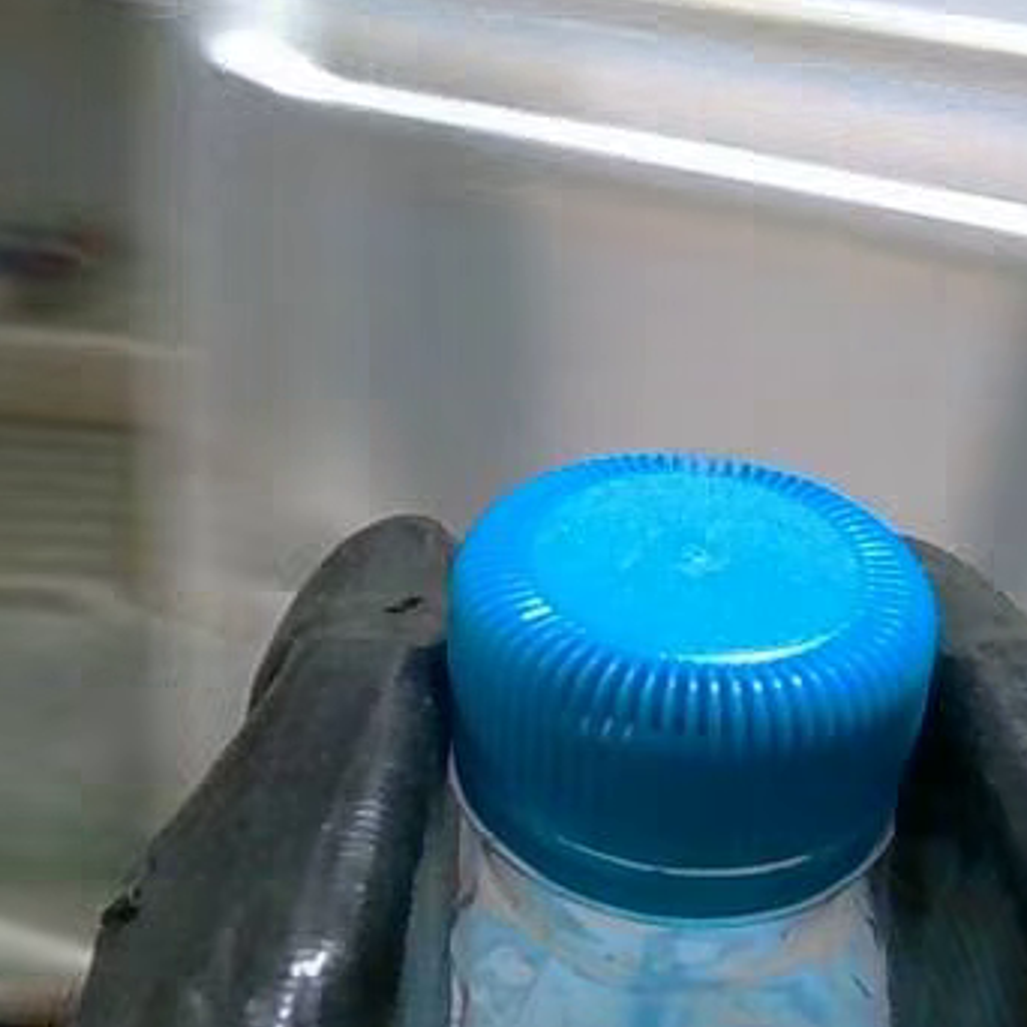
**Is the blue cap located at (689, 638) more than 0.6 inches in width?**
Yes

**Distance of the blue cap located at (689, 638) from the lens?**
Its depth is about 6.8 centimeters.

